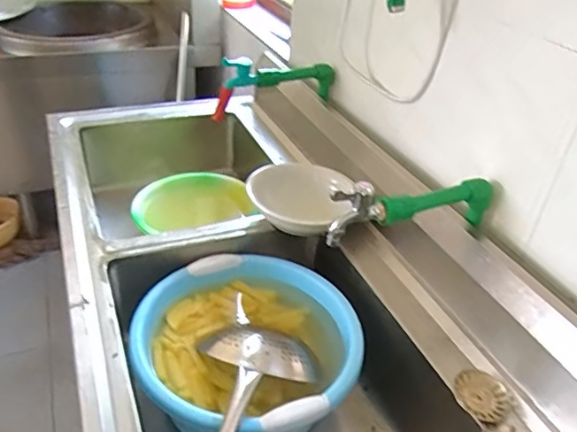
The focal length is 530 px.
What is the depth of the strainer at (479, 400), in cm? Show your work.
Edges: (458, 373), (507, 418)
Actual span ~ 8.9 cm
Span in pixels = sqrt((507 - 458)**2 + (418 - 373)**2) = 67 px
Distance = focal length * actual span / span in pixels = 530 * 8.9 / 67 = 70.4 cm
